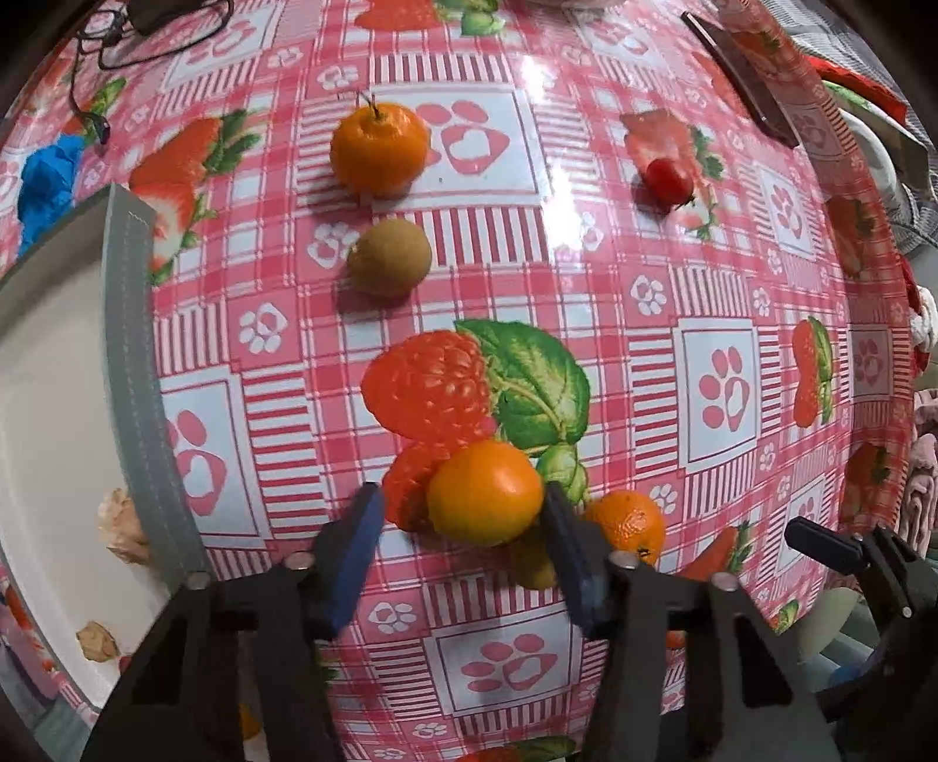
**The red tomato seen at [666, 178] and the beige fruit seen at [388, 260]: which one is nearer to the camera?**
The beige fruit

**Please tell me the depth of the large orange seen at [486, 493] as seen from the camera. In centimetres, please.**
~10.3 centimetres

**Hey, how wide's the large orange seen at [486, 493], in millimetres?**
~37 millimetres

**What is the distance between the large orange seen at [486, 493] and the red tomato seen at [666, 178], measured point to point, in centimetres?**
~15.4 centimetres

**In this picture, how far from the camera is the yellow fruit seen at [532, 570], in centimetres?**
~11.8 centimetres

